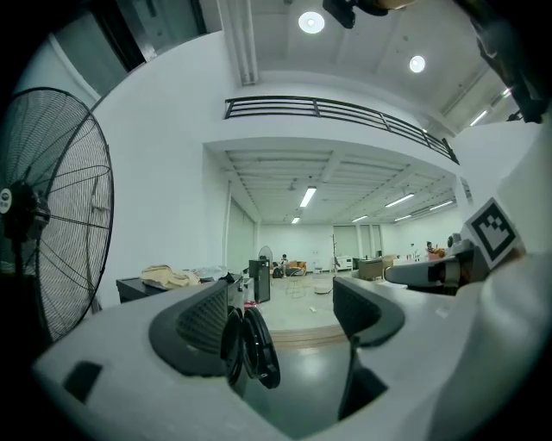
Range to the point at (373, 203) in feet? 14.1 ft
Range to the point at (273, 123) in feet? 4.9 ft
Range to the point at (219, 269) in feet? 2.4 ft
Range to the point at (291, 141) in feet? 5.0 ft
Range to the point at (286, 295) in feet? 10.5 ft
